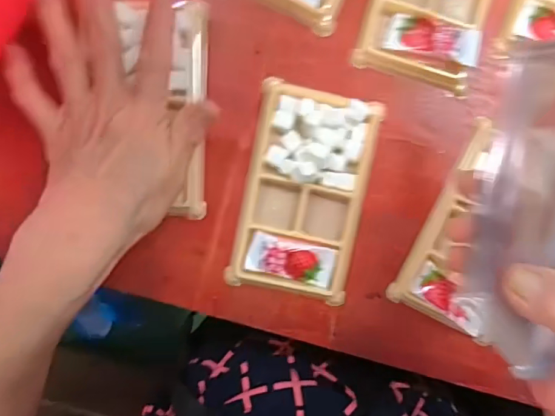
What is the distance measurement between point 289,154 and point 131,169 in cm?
9.7

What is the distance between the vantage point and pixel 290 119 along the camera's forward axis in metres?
0.315

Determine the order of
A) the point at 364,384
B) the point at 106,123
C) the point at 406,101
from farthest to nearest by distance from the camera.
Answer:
1. the point at 364,384
2. the point at 406,101
3. the point at 106,123

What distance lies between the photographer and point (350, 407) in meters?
0.335

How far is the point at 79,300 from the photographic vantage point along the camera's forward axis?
26.5 centimetres

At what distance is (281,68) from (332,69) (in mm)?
34

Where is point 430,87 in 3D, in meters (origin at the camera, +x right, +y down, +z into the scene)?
(0.104, -0.080, 0.314)

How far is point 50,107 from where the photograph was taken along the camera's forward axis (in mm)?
297

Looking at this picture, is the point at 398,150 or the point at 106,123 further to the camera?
the point at 398,150

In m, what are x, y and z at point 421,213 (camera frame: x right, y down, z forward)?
(0.101, 0.004, 0.316)

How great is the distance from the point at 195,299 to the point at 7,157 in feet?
0.481

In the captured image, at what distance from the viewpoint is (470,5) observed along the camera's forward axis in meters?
0.316

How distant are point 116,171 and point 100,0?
10.0cm

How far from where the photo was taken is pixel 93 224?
0.264 metres

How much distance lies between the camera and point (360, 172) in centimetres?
31.4

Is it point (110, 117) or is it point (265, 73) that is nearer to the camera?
point (110, 117)

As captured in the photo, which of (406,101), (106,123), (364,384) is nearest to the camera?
(106,123)

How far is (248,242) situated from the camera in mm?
317

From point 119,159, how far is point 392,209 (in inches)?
6.83

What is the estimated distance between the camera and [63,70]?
0.964 feet

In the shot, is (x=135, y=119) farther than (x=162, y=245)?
No

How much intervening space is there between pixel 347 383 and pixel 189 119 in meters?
0.225

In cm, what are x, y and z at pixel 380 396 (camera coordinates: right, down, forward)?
(8.2, 14.8, 34.8)
